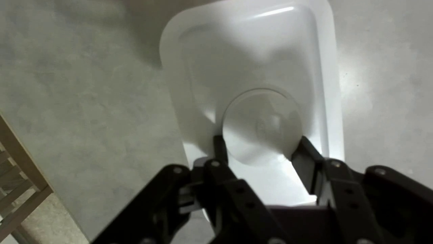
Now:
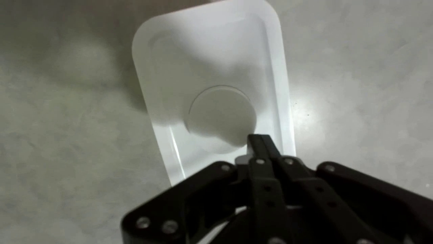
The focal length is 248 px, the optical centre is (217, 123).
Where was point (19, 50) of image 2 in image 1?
[94, 22]
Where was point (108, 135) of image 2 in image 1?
[168, 99]
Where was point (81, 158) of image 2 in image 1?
[145, 118]
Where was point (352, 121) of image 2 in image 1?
[404, 92]
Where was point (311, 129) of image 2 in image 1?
[359, 99]
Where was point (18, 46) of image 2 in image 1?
[93, 19]
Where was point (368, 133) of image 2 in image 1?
[420, 104]
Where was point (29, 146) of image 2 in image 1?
[103, 107]
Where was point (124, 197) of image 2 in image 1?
[180, 154]
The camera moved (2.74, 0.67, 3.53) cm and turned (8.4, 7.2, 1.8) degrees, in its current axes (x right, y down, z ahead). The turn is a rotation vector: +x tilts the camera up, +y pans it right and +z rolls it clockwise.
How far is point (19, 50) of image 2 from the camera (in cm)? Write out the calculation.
Match in image 1: (94, 22)
Lens distortion: small
Corrected for the turn = (94, 22) rotated by (-8.4, -7.2, -1.8) degrees = (57, 61)
Shift in x = 57 - 19 = 38 px
Pixels from centre = 57 - 217 = -160 px
Depth = (focal length * move right - pixels from centre * move ahead) / shift = (248 * 2.74 - (-160) * 3.53) / 38 = (679.52 - (-564.8)) / 38 = 1244.32 / 38 = 32.7 cm
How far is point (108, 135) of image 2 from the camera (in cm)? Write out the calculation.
Match in image 1: (168, 99)
Lens distortion: small
Corrected for the turn = (168, 99) rotated by (-8.4, -7.2, -1.8) degrees = (135, 137)
Shift in x = 135 - 108 = 27 px
Pixels from centre = 135 - 217 = -82 px
Depth = (focal length * move right - pixels from centre * move ahead) / shift = (248 * 2.74 - (-82) * 3.53) / 27 = (679.52 - (-289.46)) / 27 = 968.98 / 27 = 35.9 cm
